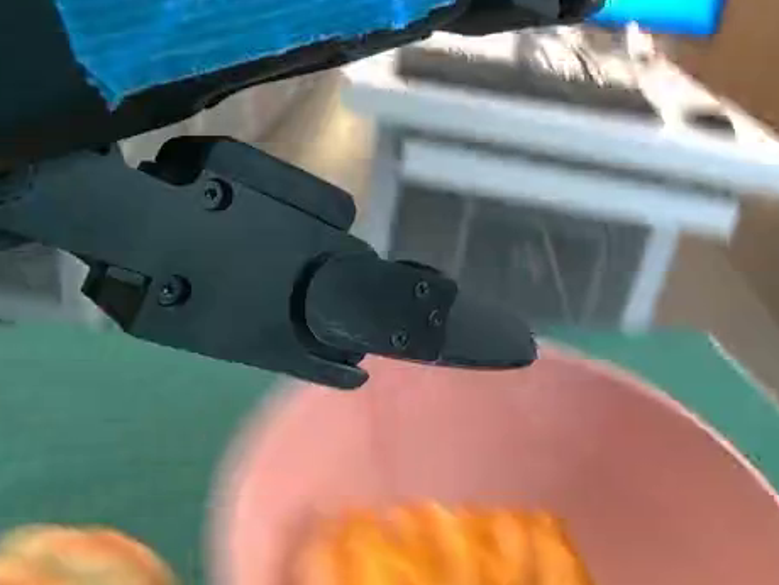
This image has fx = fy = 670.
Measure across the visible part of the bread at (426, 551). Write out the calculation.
Physical size ≈ 10.2 cm
Endpoints: (297, 551), (578, 551)
Apparent size = 578 − 297 = 281 px
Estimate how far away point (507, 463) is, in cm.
30.2
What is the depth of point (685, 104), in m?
1.154
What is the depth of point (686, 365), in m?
0.504
